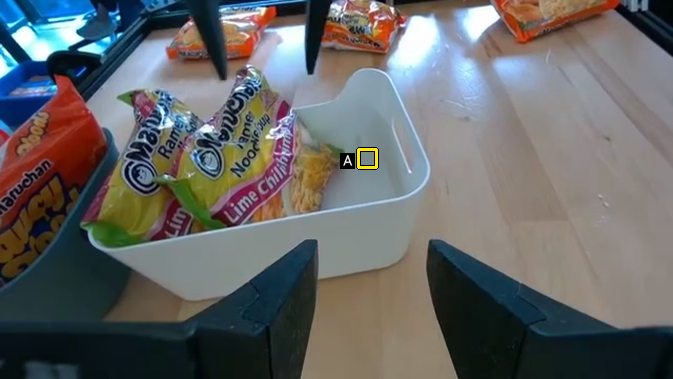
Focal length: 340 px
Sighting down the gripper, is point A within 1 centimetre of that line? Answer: No.
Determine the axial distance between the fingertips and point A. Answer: Approx. 21.4 centimetres.
